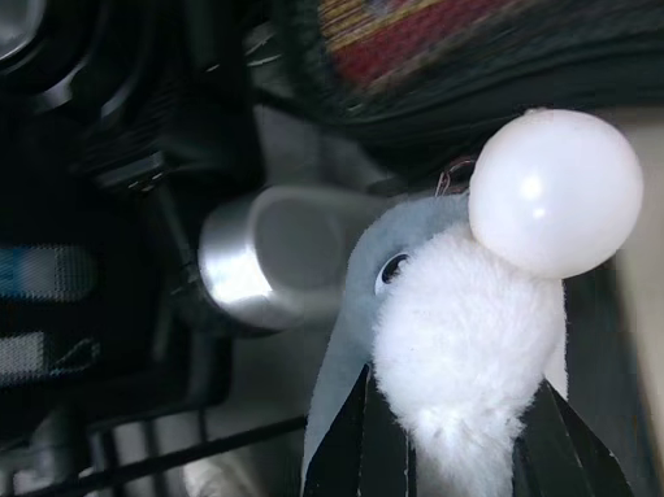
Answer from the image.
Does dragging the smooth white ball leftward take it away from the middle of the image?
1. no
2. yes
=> 1
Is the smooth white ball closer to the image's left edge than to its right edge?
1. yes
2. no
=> 2
